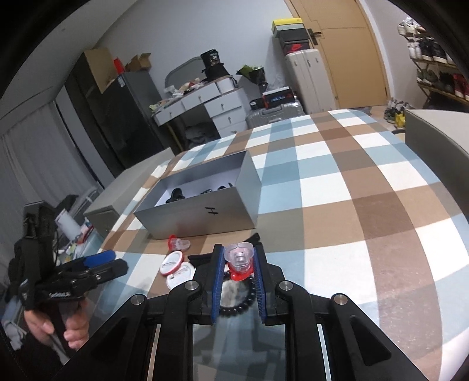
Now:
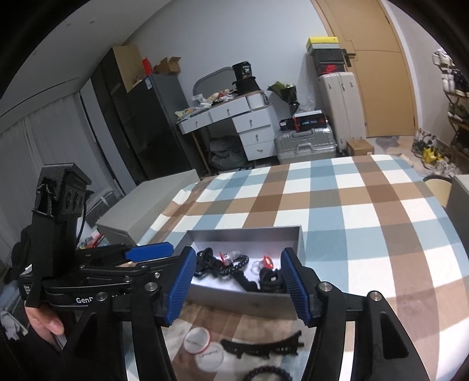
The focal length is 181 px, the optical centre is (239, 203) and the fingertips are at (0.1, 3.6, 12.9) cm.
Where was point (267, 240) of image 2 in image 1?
[224, 170]
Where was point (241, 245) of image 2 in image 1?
[205, 180]
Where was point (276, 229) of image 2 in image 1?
[228, 158]
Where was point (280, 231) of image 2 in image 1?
[233, 159]
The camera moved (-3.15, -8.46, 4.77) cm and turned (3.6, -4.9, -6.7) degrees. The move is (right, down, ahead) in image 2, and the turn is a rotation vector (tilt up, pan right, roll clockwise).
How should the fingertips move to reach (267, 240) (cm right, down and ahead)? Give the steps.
In image 1: (224, 170)
Lens distortion: small
Without the rotation = (224, 170) rotated by (-3.6, 4.9, 6.7) degrees = (243, 181)
Disparity in y = 181 - 240 = -59 px
Pixels from centre = 181 - 203 = -22 px
Depth = (focal length · move down - pixels from centre · move ahead) / disparity = (181 · (-8.46) - (-22) · 4.77) / (-59) = (-1531.26 - (-104.94)) / (-59) = -1426.32 / (-59) = 24.2 cm
Right of the camera = (x - centre x) · depth / focal length = (267 - 239) · 24.2 / 181 = 3.7 cm
Down from the camera = (y - centre y) · depth / focal length = (240 - 203) · 24.2 / 181 = 4.9 cm
Offset = (right, down, depth) - fingertips = (3.7, 4.9, 24.2) - (0.1, 3.6, 12.9) = (3.6, 1.3, 11.3) cm
Between the fingers? no
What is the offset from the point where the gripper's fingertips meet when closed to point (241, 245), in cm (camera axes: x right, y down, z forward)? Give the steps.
In image 1: (205, 180)
Lens distortion: small
Without the rotation = (205, 180) rotated by (-3.6, 4.9, 6.7) degrees = (223, 189)
Disparity in y = 189 - 245 = -56 px
Pixels from centre = 189 - 203 = -14 px
Depth = (focal length · move down - pixels from centre · move ahead) / disparity = (181 · (-8.46) - (-14) · 4.77) / (-56) = (-1531.26 - (-66.78)) / (-56) = -1464.48 / (-56) = 26.2 cm
Right of the camera = (x - centre x) · depth / focal length = (241 - 239) · 26.2 / 181 = 0.3 cm
Down from the camera = (y - centre y) · depth / focal length = (245 - 203) · 26.2 / 181 = 6.1 cm
Offset = (right, down, depth) - fingertips = (0.3, 6.1, 26.2) - (0.1, 3.6, 12.9) = (0.2, 2.5, 13.3) cm
Between the fingers? no
